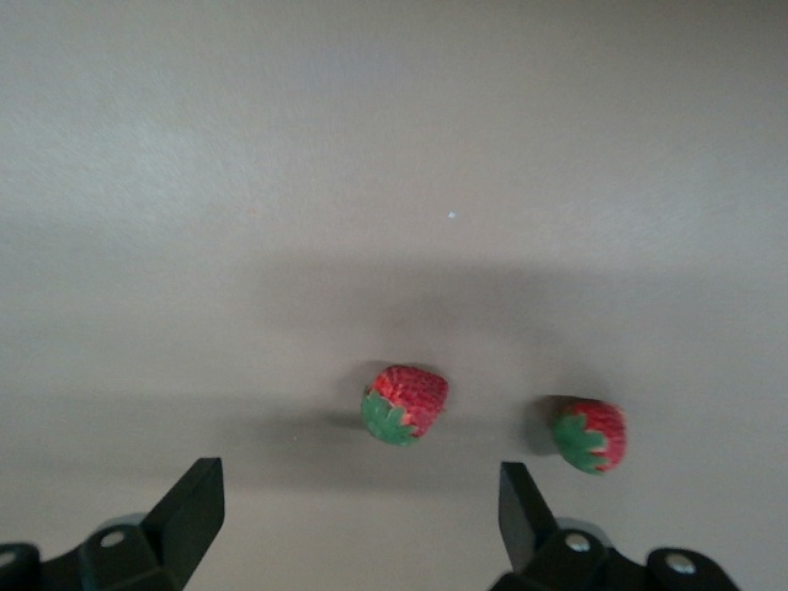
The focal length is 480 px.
Input: Robot self-check: advance 6 cm in gripper direction; still short of the strawberry near [403, 400]? Answer yes or no.
Output: No.
Input: Looking at this frame, should the TCP go left to align with the strawberry near [403, 400]? Answer yes or no.
Output: No.
